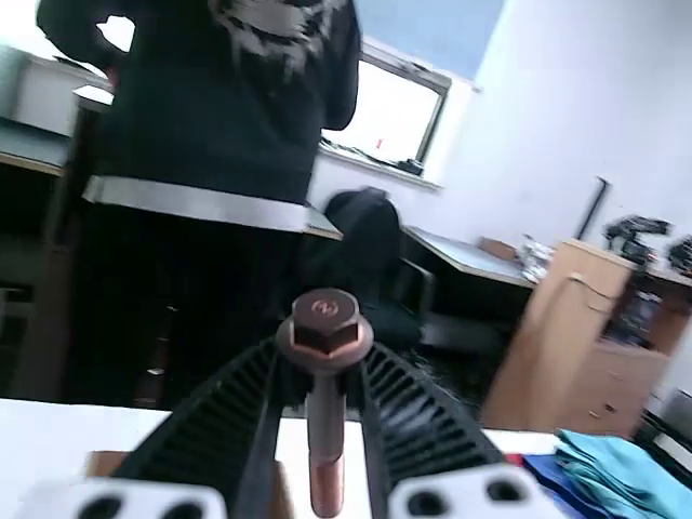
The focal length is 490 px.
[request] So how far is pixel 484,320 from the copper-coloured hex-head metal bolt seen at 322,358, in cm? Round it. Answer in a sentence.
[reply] Pixel 484,320 and the copper-coloured hex-head metal bolt seen at 322,358 are 240 centimetres apart.
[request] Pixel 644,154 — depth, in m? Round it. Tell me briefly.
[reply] The camera is separated from pixel 644,154 by 2.52 metres.
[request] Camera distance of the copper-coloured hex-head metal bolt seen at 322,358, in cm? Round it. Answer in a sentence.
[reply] From where the picture was taken, the copper-coloured hex-head metal bolt seen at 322,358 is about 11 centimetres away.
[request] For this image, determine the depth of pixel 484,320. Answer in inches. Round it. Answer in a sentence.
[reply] Relative to the camera, pixel 484,320 sits at a depth of 94 inches.
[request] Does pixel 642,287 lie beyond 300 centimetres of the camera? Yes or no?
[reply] no
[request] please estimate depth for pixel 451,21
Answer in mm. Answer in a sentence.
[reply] From where the picture was taken, pixel 451,21 is about 2052 millimetres away.
